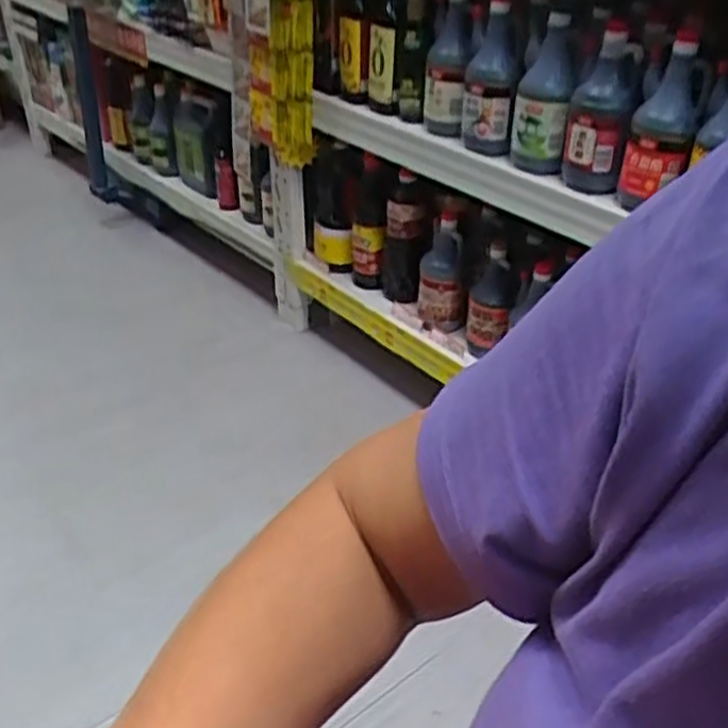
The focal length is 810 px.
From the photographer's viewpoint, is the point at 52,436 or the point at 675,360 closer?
the point at 675,360

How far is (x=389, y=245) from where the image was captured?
1517mm

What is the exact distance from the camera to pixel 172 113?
2.076 metres

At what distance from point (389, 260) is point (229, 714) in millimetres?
1254

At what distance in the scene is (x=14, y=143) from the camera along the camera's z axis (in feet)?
8.003

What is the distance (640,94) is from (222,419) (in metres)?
0.951

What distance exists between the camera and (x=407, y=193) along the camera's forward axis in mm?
1497

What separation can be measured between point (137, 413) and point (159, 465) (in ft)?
0.747

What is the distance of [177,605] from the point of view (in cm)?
129.0

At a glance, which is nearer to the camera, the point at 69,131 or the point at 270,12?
the point at 270,12

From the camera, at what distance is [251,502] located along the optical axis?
1.374 metres

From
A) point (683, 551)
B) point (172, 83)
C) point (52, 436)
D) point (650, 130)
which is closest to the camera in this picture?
point (683, 551)

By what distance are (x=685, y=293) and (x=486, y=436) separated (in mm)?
97

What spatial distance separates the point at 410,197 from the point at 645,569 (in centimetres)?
132.2

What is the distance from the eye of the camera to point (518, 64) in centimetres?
119.4

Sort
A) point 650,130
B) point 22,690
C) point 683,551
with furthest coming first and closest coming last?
point 22,690
point 650,130
point 683,551

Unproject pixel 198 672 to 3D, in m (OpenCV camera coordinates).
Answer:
(-0.066, 0.123, 0.323)

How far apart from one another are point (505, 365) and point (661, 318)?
82mm

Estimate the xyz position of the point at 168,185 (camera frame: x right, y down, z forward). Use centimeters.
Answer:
(-49.4, -45.1, 204.7)

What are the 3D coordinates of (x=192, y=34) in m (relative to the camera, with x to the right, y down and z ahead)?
(-0.378, -0.724, 1.779)

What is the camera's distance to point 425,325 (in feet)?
4.834

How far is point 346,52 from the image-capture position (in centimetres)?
141.0

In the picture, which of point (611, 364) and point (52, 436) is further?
point (52, 436)
